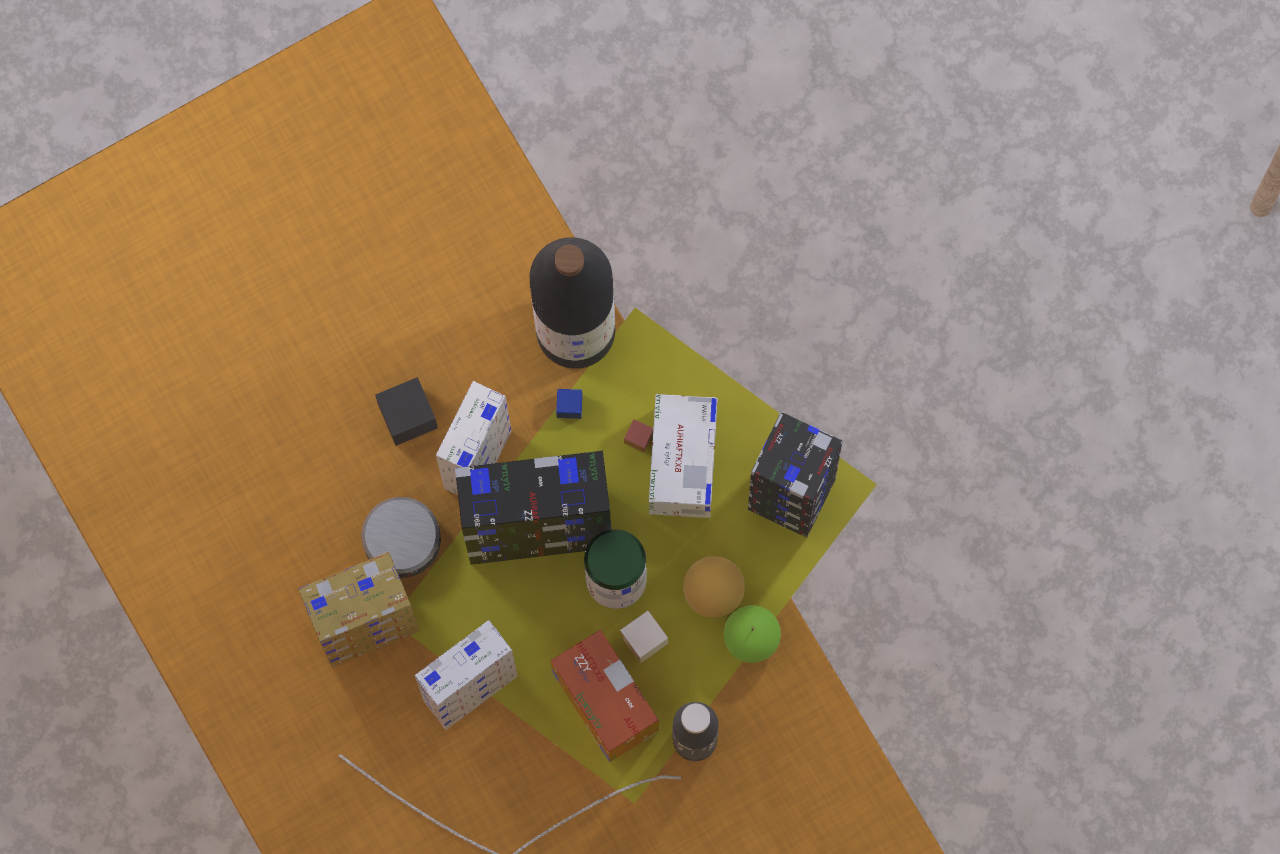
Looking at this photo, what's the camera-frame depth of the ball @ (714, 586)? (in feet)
~15.1 feet
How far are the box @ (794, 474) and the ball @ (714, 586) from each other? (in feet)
~0.6 feet
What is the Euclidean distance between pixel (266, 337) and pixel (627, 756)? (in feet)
~2.0 feet
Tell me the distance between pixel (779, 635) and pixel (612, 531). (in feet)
~0.7 feet
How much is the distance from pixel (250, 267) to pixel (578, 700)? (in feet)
~2.1 feet
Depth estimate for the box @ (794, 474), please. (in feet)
~14.8 feet
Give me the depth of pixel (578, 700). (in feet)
~15.0 feet
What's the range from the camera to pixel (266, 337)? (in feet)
~15.6 feet
